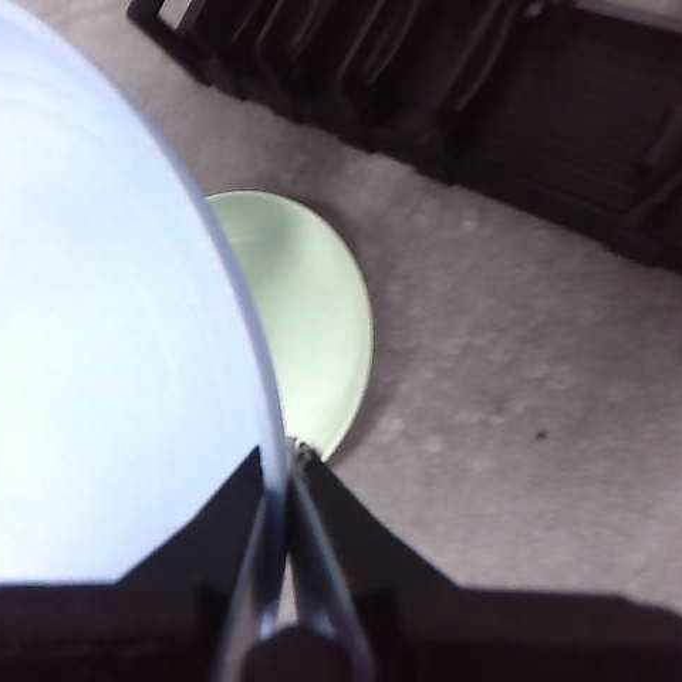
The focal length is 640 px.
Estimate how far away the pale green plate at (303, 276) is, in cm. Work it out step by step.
Physical span ≈ 15.4 cm
Edge pixels: (271, 194), (348, 428)
Span in pixels = sqrt((348 - 271)^2 + (428 - 194)^2) = 246 px
Distance = focal length * physical span / span in pixels = 640 * 15.4 / 246 = 40.1 cm
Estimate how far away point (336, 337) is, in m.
0.39
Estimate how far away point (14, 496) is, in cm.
20.7
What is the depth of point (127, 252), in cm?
16.2
